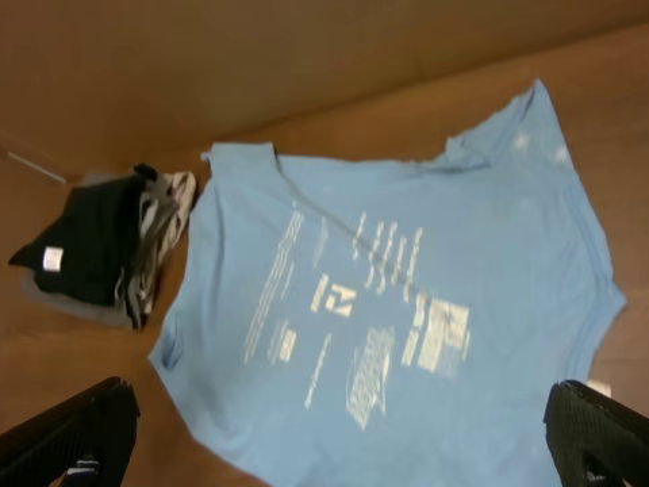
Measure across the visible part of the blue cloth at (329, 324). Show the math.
Actual span ≈ 68.7 cm
Edges: (150, 359), (611, 270)
Span in pixels = √((611 − 150)² + (359 − 270)²) = 470 px
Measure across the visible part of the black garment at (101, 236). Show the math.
Actual span ≈ 21.3 cm
Edges: (52, 292), (140, 194)
Span in pixels = √((140 − 52)² + (292 − 194)²) = 132 px
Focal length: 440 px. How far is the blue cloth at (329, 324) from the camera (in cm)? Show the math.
Distance from the camera = focal length × actual span / span in pixels = 440 × 68.7 / 470 = 64.3 cm
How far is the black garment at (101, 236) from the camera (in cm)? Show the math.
Distance from the camera = focal length × actual span / span in pixels = 440 × 21.3 / 132 = 71.0 cm
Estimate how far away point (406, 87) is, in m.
0.737
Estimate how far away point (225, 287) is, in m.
0.728
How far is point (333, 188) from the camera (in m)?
0.716
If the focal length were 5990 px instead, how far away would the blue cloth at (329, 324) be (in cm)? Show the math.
Distance from the camera = focal length × actual span / span in pixels = 5990 × 68.7 / 470 = 875.6 cm
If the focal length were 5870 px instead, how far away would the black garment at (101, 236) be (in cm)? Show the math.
Distance from the camera = focal length × actual span / span in pixels = 5870 × 21.3 / 132 = 947.2 cm
